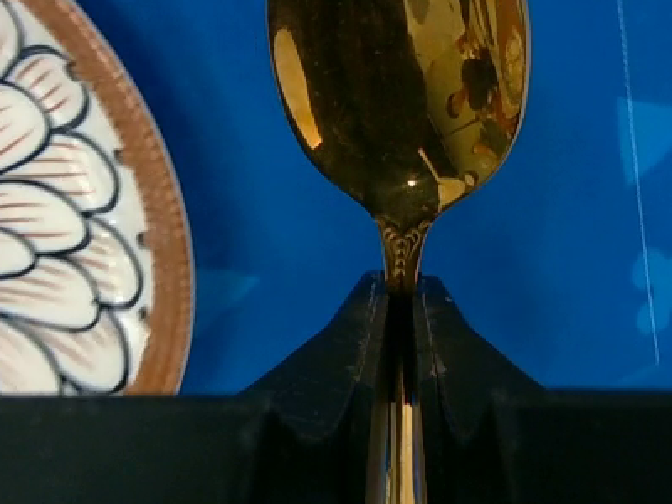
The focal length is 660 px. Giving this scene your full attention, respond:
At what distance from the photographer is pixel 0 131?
0.163 m

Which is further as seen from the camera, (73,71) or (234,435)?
(73,71)

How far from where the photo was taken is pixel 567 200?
20.7 centimetres

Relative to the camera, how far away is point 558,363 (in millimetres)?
234

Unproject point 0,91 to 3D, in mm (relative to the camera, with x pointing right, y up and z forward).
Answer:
(-77, 37, 157)

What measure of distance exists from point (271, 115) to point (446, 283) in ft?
0.254

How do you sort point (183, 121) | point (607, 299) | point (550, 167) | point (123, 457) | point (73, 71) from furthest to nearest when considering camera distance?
1. point (607, 299)
2. point (550, 167)
3. point (183, 121)
4. point (73, 71)
5. point (123, 457)

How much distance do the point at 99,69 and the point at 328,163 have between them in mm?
57

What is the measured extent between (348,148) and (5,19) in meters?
0.083

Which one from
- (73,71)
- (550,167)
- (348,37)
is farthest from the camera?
(550,167)

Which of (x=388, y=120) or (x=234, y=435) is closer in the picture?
(x=234, y=435)

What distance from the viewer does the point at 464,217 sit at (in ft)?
0.664

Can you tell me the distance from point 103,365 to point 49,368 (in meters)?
0.017

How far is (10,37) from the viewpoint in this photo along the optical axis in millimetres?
146

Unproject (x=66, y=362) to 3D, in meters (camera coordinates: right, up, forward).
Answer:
(-0.071, -0.029, 0.186)

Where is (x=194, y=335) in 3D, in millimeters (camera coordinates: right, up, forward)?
(-41, -24, 203)

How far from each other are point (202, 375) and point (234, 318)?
2.1cm

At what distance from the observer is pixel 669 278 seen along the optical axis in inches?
8.96

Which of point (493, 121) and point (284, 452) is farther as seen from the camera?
point (493, 121)

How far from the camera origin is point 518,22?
0.107 m

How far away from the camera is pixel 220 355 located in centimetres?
20.8

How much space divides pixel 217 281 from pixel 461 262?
0.075 metres

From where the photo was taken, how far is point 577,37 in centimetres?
18.3
